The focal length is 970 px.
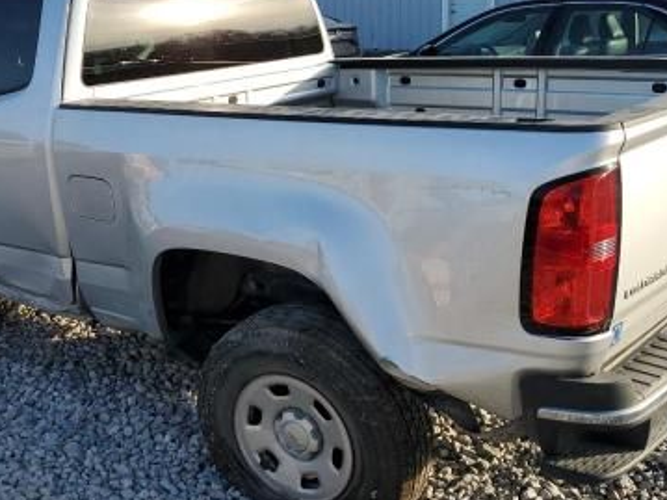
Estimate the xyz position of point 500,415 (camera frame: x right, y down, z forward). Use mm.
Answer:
(481, 478, 2803)

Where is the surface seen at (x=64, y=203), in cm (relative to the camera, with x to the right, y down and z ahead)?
(-104, -18, 368)

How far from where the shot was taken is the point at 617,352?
8.92ft

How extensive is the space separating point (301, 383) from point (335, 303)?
12.9 inches

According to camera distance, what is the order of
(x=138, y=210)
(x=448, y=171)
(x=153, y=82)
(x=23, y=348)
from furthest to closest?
(x=23, y=348)
(x=153, y=82)
(x=138, y=210)
(x=448, y=171)

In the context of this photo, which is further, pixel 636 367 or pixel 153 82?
pixel 153 82

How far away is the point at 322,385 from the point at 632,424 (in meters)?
0.93

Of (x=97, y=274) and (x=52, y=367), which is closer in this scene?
(x=97, y=274)

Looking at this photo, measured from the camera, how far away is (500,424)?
117 inches

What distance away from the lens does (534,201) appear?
8.22 feet

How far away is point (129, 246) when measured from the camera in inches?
139

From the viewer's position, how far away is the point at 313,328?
10.1ft

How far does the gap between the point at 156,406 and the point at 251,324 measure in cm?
119

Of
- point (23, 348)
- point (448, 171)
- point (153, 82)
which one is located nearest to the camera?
point (448, 171)

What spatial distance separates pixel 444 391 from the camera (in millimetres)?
2826

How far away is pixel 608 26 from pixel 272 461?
17.0 feet

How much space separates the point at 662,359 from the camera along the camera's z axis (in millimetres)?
2926

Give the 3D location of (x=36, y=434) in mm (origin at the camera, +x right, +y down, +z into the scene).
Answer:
(-1248, 772, 3984)

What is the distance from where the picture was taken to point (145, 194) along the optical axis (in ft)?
11.1

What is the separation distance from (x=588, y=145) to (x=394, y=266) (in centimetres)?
65

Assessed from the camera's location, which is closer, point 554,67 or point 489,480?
point 489,480

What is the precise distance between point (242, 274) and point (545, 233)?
4.49ft

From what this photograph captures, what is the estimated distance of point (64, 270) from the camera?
3.83m
